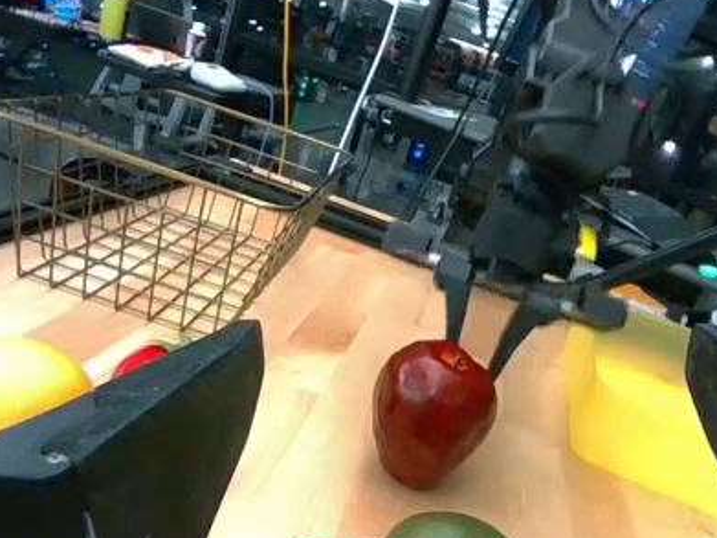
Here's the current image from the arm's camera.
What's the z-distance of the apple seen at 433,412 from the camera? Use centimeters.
33.5 centimeters, roughly.
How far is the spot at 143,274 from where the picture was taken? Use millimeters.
I'd estimate 517 millimeters.
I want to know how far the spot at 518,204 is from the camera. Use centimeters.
Approximately 38.5 centimeters.
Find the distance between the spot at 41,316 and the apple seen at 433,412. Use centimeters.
Best guess: 27.5 centimeters.
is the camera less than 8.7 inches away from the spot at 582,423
nope
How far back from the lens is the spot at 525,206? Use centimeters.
About 38.2 centimeters.
